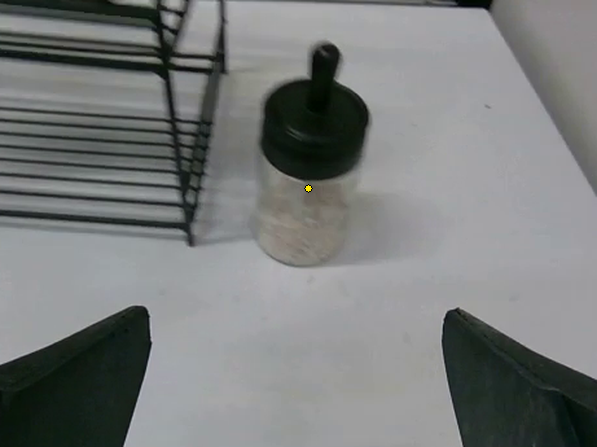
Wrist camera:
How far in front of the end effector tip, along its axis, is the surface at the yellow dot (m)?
0.133 m
